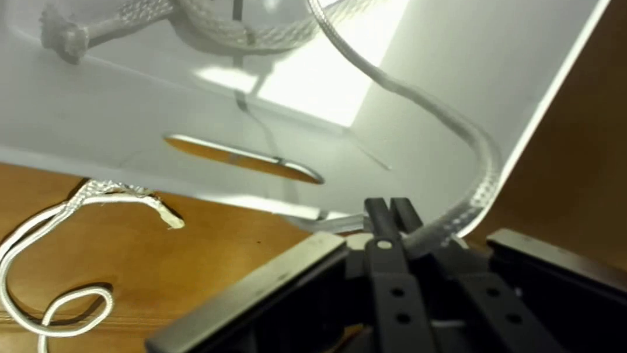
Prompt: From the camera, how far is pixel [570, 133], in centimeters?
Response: 31.5 centimeters, roughly.

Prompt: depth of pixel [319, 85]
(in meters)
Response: Pixel [319, 85] sits about 0.361 meters away.

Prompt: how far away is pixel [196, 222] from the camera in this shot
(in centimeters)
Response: It's about 38.6 centimeters away.

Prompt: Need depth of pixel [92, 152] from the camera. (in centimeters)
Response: 17.1 centimeters.

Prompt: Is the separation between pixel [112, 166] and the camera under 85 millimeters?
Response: No

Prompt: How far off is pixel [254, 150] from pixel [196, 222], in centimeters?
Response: Estimated: 13.7 centimeters.

